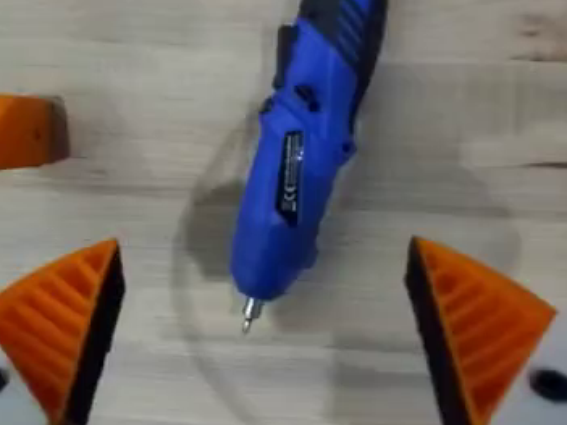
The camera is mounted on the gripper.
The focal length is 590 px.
Estimate depth: the screwdriver seen at (302, 138). Round it.

31 cm

the camera and the surface at (364, 10) less than 10 cm apart?

no

I want to know how far the surface at (0, 133) is from the camera. Round it.

29 cm

What is the Euclidean distance between the surface at (0, 133) and the screwdriver seen at (302, 138)? Round it.

15 cm

What distance separates the surface at (273, 420) from the surface at (193, 36)? Round it.

24 cm

the depth at the surface at (382, 154)? Round it.

35 cm

Taking depth into account, what's the distance between the surface at (382, 154) and the surface at (183, 189)? Round it.

12 cm

